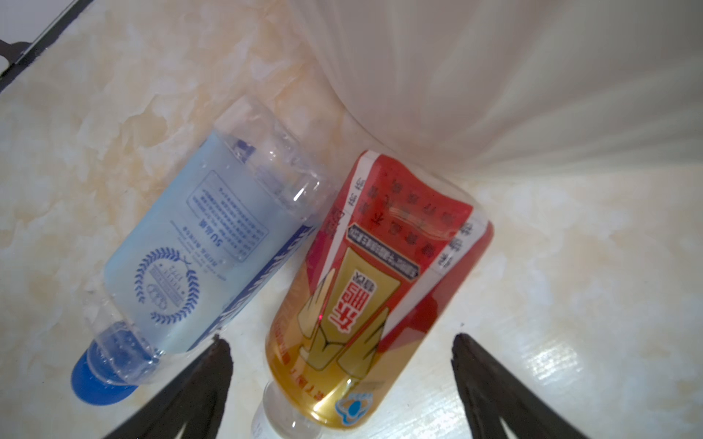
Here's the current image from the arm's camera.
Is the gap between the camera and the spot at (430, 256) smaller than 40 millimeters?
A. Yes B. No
B
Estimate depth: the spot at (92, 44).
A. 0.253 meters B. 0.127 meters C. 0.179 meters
C
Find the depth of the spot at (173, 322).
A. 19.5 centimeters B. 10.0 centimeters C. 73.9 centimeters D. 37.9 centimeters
B
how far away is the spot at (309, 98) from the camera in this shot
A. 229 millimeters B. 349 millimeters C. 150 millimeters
C
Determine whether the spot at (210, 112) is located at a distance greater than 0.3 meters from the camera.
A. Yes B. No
B
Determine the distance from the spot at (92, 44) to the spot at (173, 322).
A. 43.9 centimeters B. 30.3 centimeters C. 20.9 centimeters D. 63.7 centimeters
C
